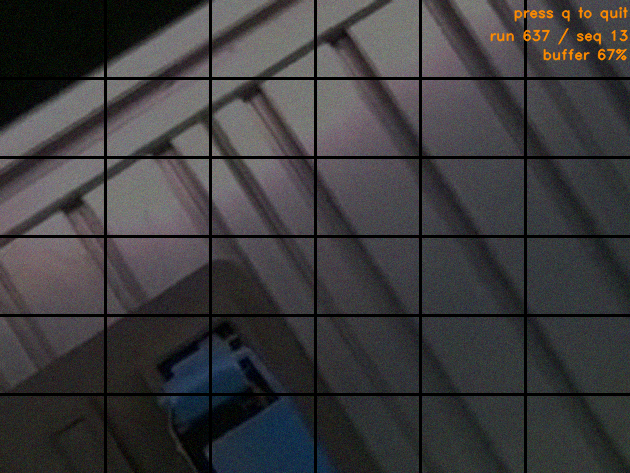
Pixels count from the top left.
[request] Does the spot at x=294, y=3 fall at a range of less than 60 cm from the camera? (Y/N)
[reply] Y
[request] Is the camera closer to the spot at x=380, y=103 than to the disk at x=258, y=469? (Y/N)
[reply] N
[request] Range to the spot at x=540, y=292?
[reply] 36.8 cm
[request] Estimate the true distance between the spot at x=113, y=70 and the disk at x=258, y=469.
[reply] 20.2 cm
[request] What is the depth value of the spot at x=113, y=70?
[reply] 35.2 cm
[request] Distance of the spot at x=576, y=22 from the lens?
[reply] 37.5 cm
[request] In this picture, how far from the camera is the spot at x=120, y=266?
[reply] 34.9 cm
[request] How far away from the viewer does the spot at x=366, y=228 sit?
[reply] 36.2 cm
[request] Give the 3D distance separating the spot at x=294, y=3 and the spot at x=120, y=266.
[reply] 12.0 cm
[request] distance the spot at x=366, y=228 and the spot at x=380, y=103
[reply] 4.8 cm
